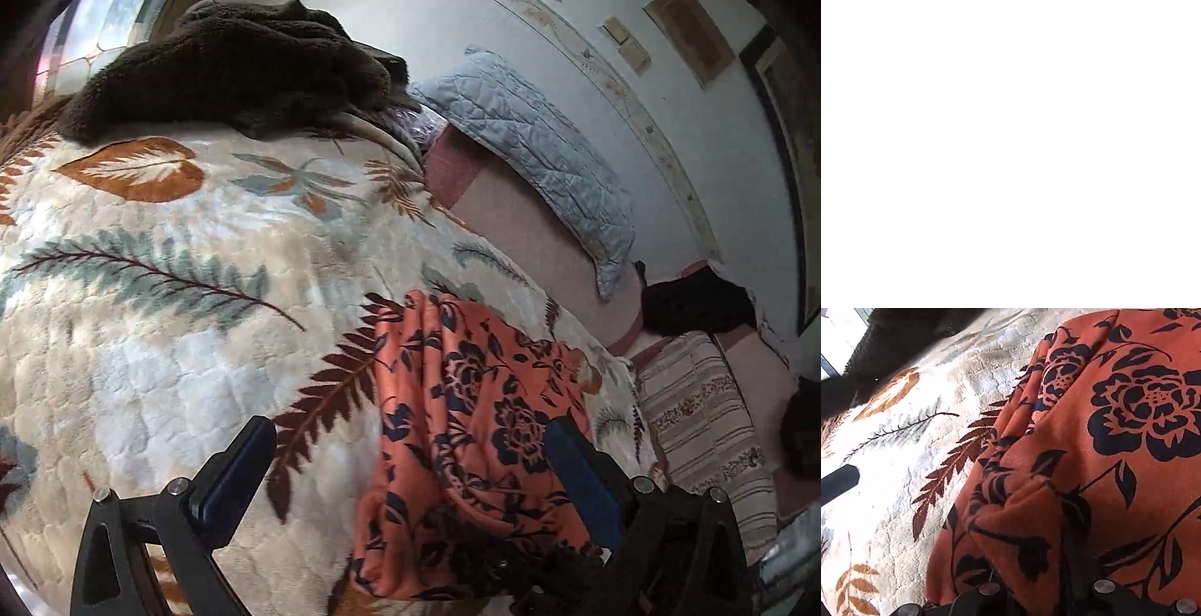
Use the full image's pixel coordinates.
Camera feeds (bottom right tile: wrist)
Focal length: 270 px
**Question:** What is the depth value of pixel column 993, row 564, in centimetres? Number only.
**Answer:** 8.2

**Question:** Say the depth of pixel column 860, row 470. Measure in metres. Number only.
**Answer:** 0.234

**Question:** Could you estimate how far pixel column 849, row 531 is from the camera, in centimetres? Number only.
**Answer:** 18.5

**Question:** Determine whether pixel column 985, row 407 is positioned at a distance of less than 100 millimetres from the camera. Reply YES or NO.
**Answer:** NO

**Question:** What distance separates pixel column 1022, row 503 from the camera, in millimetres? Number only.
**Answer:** 89

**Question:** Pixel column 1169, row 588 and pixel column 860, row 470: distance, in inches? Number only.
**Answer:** 10.2

